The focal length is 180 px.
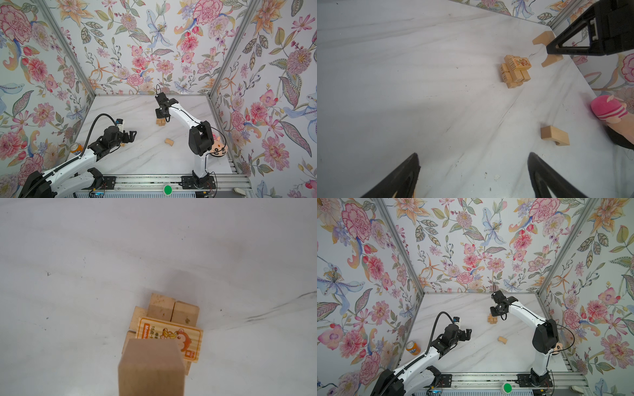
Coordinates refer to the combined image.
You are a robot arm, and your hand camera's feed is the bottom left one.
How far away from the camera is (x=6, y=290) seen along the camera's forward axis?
227 millimetres

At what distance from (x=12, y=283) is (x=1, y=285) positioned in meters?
0.01

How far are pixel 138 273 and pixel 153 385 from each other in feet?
0.54

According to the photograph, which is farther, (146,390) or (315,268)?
(315,268)

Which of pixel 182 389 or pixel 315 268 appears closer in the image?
pixel 182 389

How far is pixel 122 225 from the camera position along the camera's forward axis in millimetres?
231

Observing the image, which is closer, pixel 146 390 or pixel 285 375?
pixel 146 390

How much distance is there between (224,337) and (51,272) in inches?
8.99

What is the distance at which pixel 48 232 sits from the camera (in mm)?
231

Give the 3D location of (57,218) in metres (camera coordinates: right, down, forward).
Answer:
(-0.128, -0.093, 0.233)

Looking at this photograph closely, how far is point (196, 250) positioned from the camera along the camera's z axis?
0.748 ft

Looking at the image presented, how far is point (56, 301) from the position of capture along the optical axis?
22.6cm

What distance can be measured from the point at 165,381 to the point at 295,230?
243 millimetres

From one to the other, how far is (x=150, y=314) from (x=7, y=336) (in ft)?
0.64

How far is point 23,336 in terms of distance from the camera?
0.22 meters

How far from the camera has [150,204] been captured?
0.23 m

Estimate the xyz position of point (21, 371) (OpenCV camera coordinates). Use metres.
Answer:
(-0.177, 0.090, 0.220)

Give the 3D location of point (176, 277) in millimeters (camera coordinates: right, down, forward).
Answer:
(21, -21, 226)

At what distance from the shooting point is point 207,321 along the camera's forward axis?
0.22 m

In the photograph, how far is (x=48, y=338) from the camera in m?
0.22

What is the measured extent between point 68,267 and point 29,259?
0.05m
